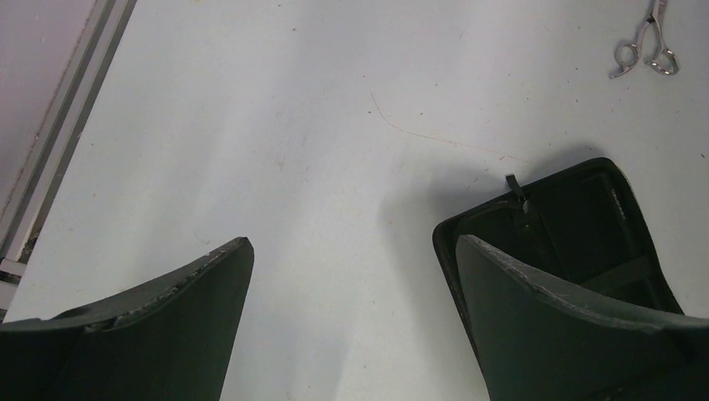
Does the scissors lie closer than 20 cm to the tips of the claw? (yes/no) No
